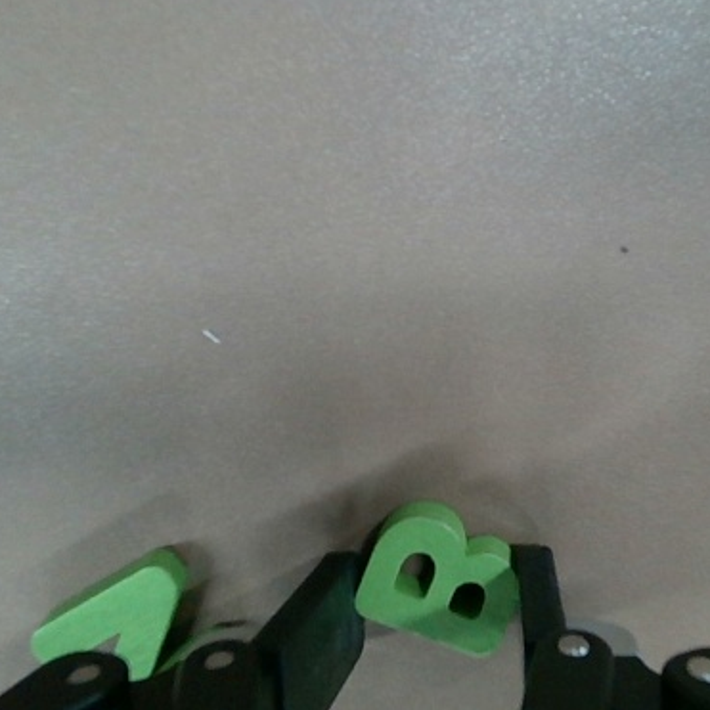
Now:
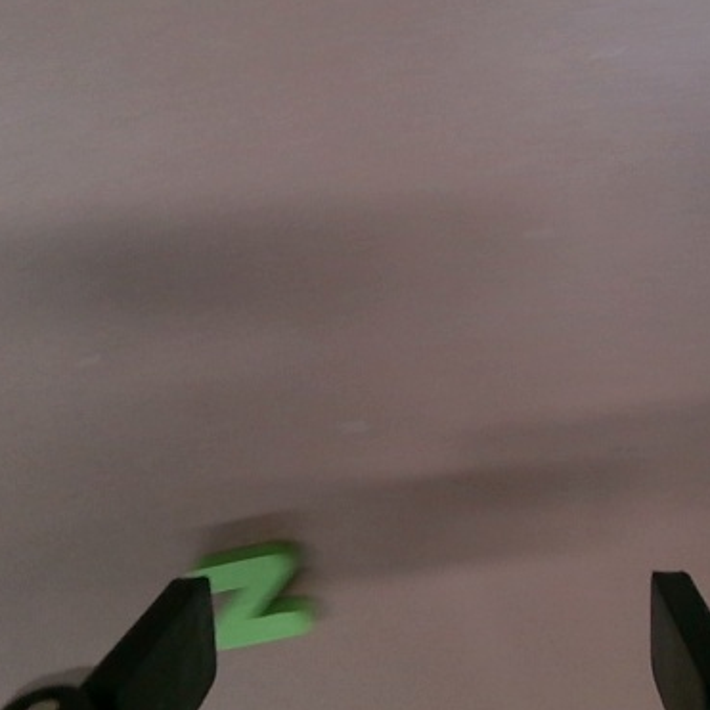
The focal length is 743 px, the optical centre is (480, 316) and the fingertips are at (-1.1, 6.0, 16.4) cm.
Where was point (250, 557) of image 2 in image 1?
[127, 576]
